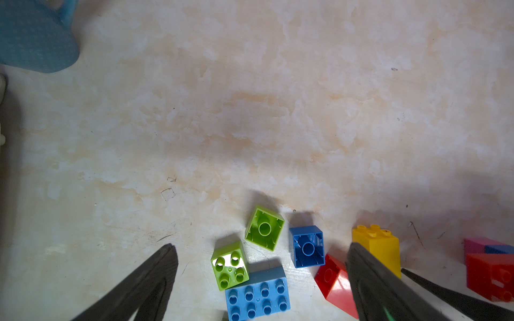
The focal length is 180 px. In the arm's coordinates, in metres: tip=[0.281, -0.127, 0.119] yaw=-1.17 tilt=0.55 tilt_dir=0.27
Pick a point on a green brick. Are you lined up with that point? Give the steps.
Green brick: at (263, 231)
Going straight down, the gripper lands at: (252, 212)
Error right in the image ≈ 0.011 m
Error up in the image ≈ -0.017 m
Image right, in the arm's axes = (cos(yaw), sin(yaw)) = (cos(-1.17), sin(-1.17)) = (0.390, -0.921)
Image up, in the arm's axes = (-sin(yaw), cos(yaw)) = (0.921, 0.390)
Move = error right × image right + error up × image up = 0.011 × (0.390, -0.921) + (-0.017) × (0.921, 0.390) = (-0.011, -0.017) m
New position = tip + move = (0.281, -0.127) + (-0.011, -0.017) = (0.270, -0.144) m
Distance to move = √((-0.011)² + (-0.017)²) = 0.02025 m
Lined up (within 0.02 m)? 0.02025 ≥ 0.02, so no
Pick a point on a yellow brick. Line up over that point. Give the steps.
Yellow brick: at (377, 240)
Going straight down, the gripper lands at: (252, 212)
Error right in the image ≈ 0.125 m
Error up in the image ≈ -0.025 m
Image right, in the arm's axes = (cos(yaw), sin(yaw)) = (cos(-1.17), sin(-1.17)) = (0.390, -0.921)
Image up, in the arm's axes = (-sin(yaw), cos(yaw)) = (0.921, 0.390)
Move = error right × image right + error up × image up = 0.125 × (0.390, -0.921) + (-0.025) × (0.921, 0.390) = (0.026, -0.125) m
New position = tip + move = (0.281, -0.127) + (0.026, -0.125) = (0.307, -0.252) m
Distance to move = √(0.026² + (-0.125)²) = 0.128 m
Lined up already (within 0.02 m)? 0.128 ≥ 0.02, so no
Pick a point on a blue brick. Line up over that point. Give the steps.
Blue brick: at (259, 298)
Going straight down, the gripper lands at: (252, 212)
Error right in the image ≈ 0.008 m
Error up in the image ≈ -0.079 m
Image right, in the arm's axes = (cos(yaw), sin(yaw)) = (cos(-1.17), sin(-1.17)) = (0.390, -0.921)
Image up, in the arm's axes = (-sin(yaw), cos(yaw)) = (0.921, 0.390)
Move = error right × image right + error up × image up = 0.008 × (0.390, -0.921) + (-0.079) × (0.921, 0.390) = (-0.070, -0.038) m
New position = tip + move = (0.281, -0.127) + (-0.070, -0.038) = (0.211, -0.165) m
Distance to move = √((-0.070)² + (-0.038)²) = 0.080 m
Lined up already (within 0.02 m)? 0.080 ≥ 0.02, so no
